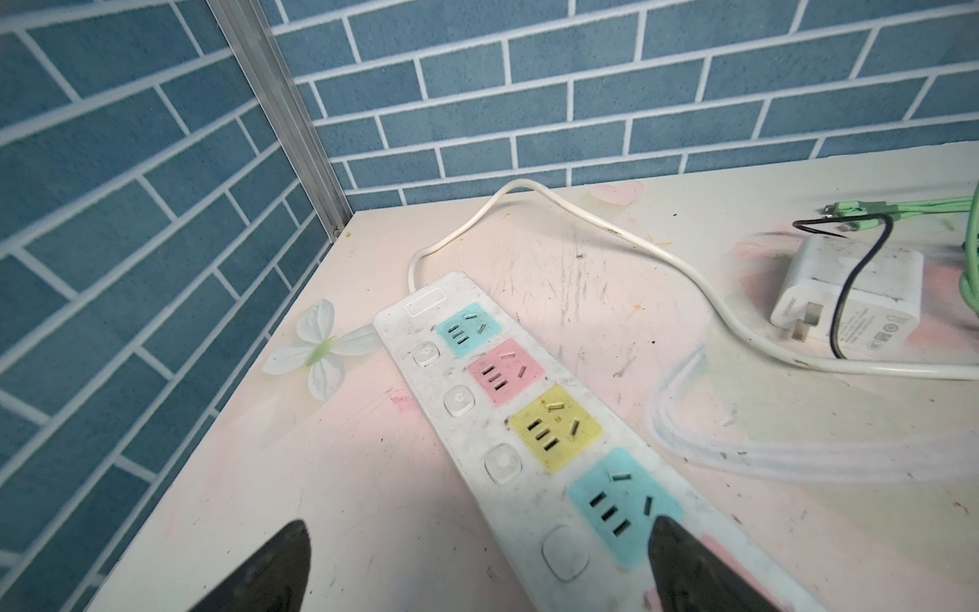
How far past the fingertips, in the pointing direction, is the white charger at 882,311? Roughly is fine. 11 cm.
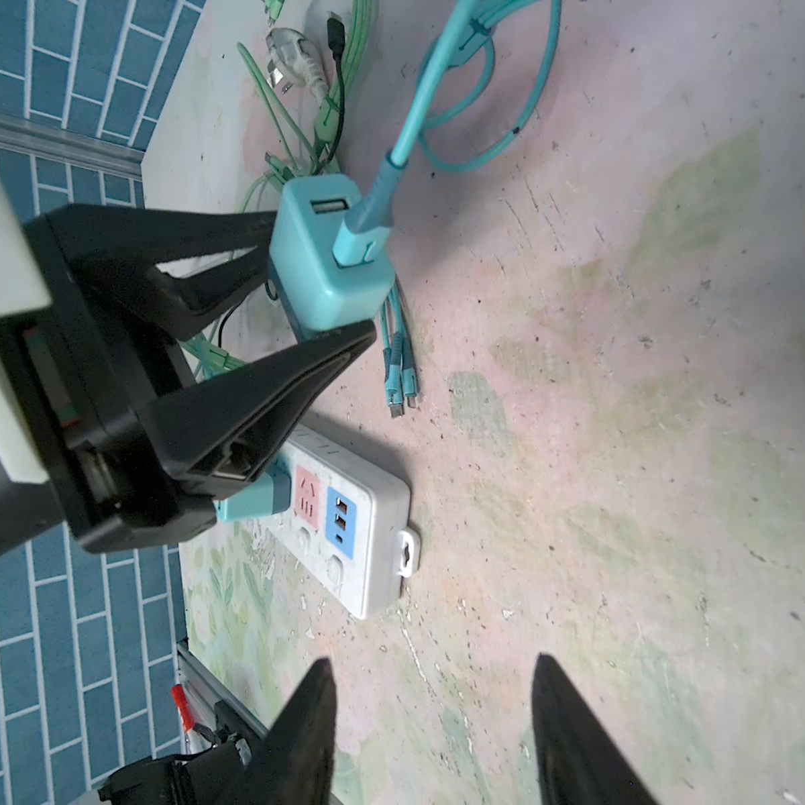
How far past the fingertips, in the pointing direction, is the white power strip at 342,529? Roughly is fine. 16 cm.
